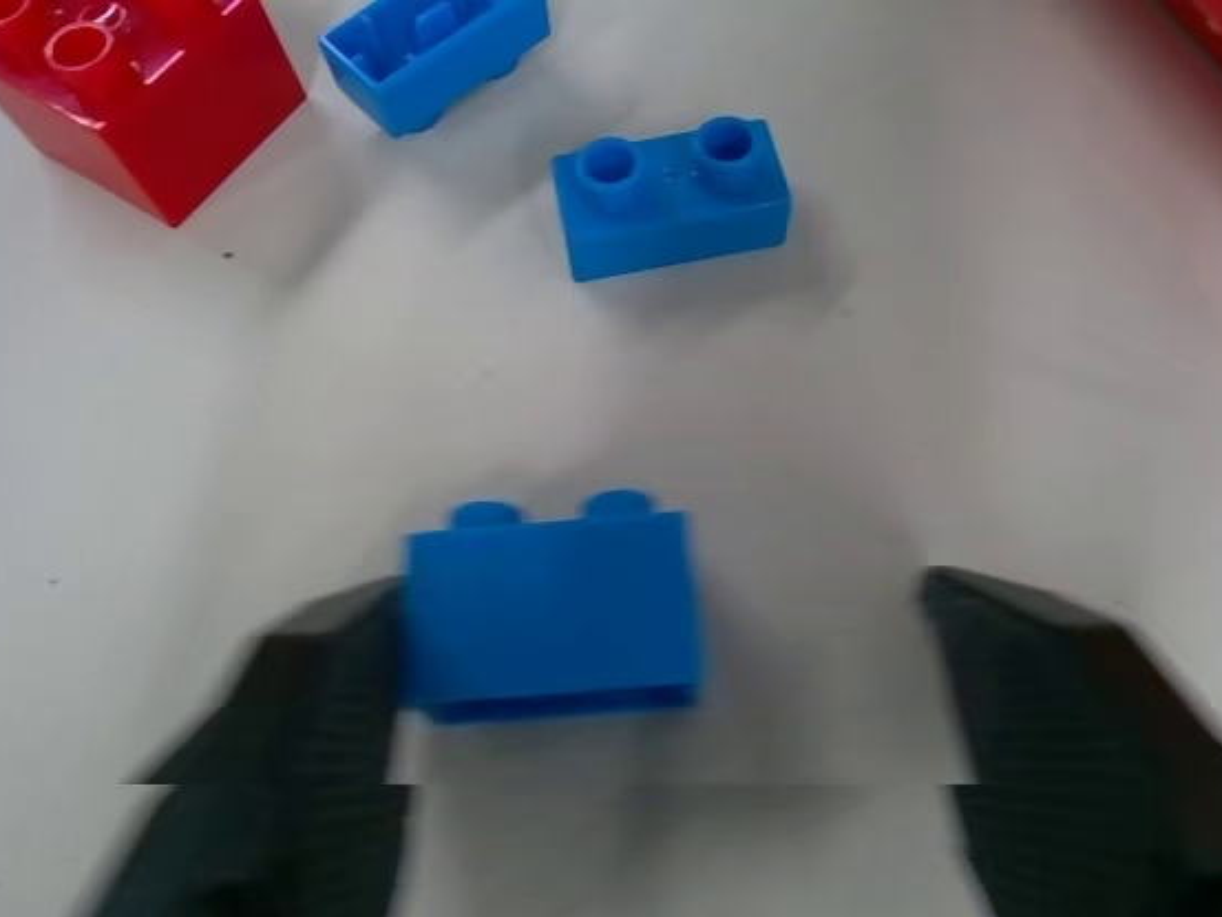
How broad is the blue block near (569, 617)?
[1] 31 millimeters [2] 63 millimeters
1

From where this photo was taken, how far away is the red block near (146, 93)?
[1] 352 millimeters [2] 205 millimeters [3] 70 millimeters [4] 120 millimeters
4

